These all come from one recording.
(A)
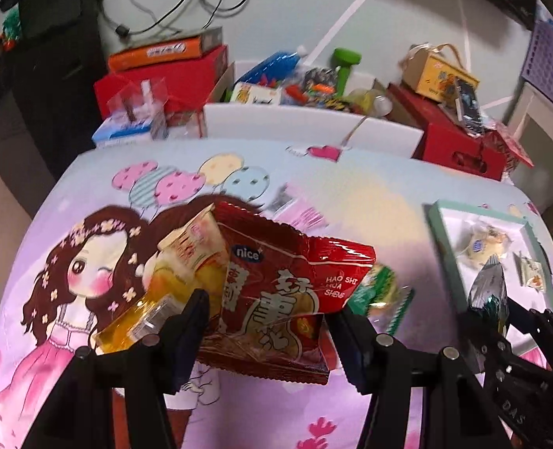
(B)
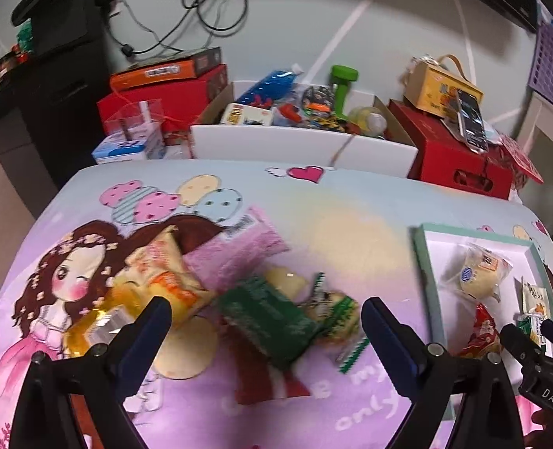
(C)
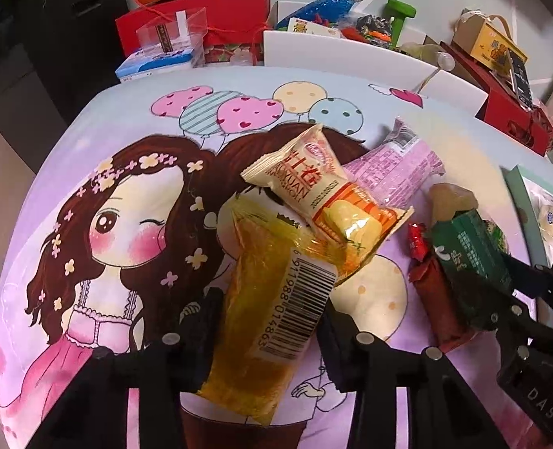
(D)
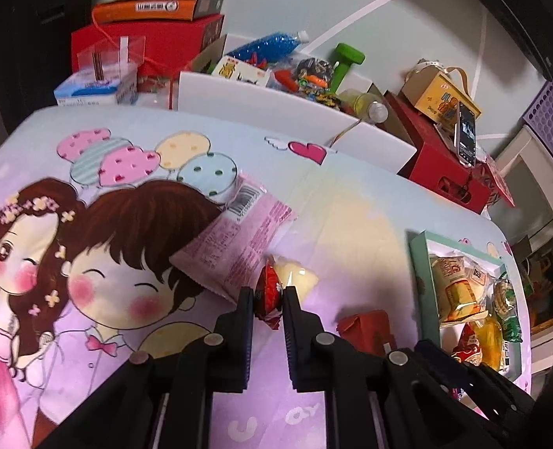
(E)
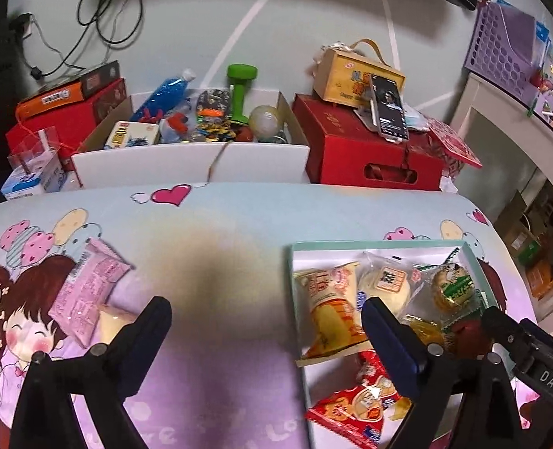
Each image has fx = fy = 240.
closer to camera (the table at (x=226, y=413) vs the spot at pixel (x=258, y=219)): the table at (x=226, y=413)
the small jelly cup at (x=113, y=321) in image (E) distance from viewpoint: 0.16 m
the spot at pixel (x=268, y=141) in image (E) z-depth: 0.44 m
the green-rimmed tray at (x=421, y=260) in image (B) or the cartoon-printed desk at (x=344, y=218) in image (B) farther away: the cartoon-printed desk
